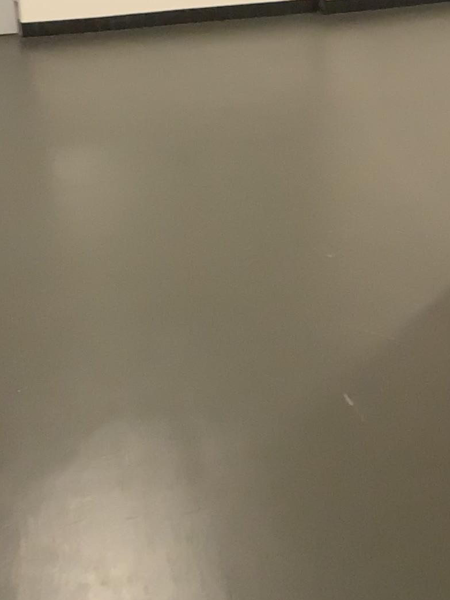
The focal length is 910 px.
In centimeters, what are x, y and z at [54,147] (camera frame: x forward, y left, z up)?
(394, 75, 67)

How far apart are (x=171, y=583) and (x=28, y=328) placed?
1042 millimetres

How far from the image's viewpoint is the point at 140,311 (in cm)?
270

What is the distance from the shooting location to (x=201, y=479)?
6.80 ft

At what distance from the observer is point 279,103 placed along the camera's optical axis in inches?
170

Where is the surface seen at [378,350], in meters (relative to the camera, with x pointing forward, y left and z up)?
(2.49, -0.41, -0.13)

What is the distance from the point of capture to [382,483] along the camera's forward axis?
2.04m

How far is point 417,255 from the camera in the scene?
295cm

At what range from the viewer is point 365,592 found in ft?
5.88

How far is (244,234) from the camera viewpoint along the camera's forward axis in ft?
10.2

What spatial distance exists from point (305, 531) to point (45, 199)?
1.94 metres

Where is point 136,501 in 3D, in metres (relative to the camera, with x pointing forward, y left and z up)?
(2.02, 0.19, -0.44)

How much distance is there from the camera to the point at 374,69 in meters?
4.79

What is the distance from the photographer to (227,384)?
238 cm
